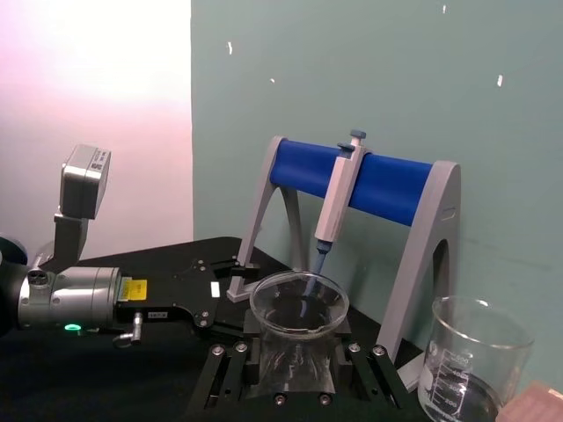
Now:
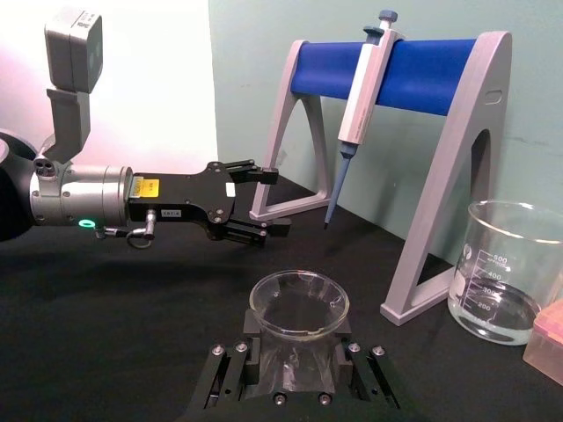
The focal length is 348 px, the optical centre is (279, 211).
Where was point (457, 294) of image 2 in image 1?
[426, 388]
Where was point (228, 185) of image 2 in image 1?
[213, 284]
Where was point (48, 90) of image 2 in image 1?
[56, 217]
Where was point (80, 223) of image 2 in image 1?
[66, 327]
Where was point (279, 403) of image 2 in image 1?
on the gripper
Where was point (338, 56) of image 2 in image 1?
[313, 157]
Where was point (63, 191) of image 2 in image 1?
[53, 297]
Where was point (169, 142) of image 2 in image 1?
[145, 208]
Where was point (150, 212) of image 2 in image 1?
[138, 315]
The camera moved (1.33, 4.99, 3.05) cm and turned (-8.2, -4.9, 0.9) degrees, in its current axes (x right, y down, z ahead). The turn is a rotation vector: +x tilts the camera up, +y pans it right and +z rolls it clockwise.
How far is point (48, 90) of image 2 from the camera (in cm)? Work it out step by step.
Match in image 1: (56, 217)
Lens distortion: small
Without the rotation = (56, 217) rotated by (8.2, 4.9, -0.9) degrees = (94, 171)
Shift in y = 171 - 90 = 81 px
Pixels from centre = 171 - 211 = -40 px
Depth = (focal length * move down - pixels from centre * move ahead) / shift = (348 * 4.99 - (-40) * 3.05) / 81 = (1736.52 - (-122)) / 81 = 1858.52 / 81 = 22.9 cm
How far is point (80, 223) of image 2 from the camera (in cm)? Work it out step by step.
Match in image 1: (66, 327)
Lens distortion: small
Without the rotation = (66, 327) rotated by (8.2, 4.9, -0.9) degrees = (113, 273)
Shift in y = 273 - 223 = 50 px
Pixels from centre = 273 - 211 = 62 px
Depth = (focal length * move down - pixels from centre * move ahead) / shift = (348 * 4.99 - 62 * 3.05) / 50 = (1736.52 - 189.1) / 50 = 1547.42 / 50 = 30.9 cm
